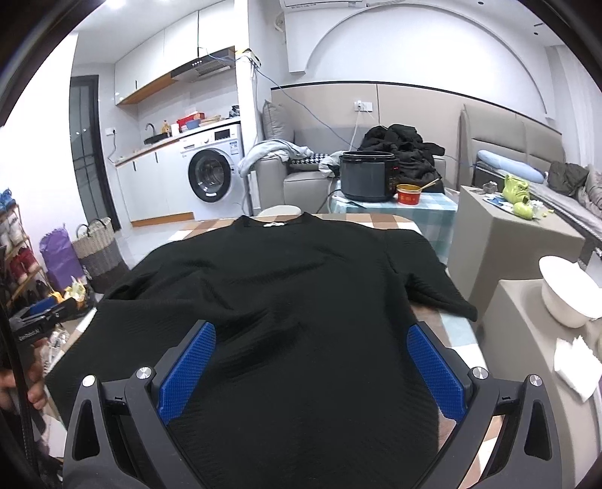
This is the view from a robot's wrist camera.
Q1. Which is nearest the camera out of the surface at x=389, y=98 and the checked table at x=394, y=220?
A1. The checked table at x=394, y=220

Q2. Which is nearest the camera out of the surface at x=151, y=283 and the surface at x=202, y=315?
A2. The surface at x=202, y=315

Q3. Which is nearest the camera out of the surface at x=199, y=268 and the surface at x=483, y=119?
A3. The surface at x=199, y=268

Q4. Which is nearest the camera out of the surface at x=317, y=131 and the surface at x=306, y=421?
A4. The surface at x=306, y=421

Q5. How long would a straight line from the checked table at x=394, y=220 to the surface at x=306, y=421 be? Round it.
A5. About 59 cm

